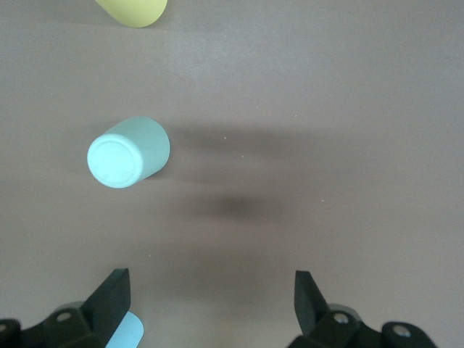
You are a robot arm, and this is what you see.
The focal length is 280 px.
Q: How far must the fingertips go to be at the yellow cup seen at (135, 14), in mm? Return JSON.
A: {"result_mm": 266}
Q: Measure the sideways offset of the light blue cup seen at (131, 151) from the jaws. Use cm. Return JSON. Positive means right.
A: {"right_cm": -8.7}
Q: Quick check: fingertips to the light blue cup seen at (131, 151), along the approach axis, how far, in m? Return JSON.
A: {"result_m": 0.118}
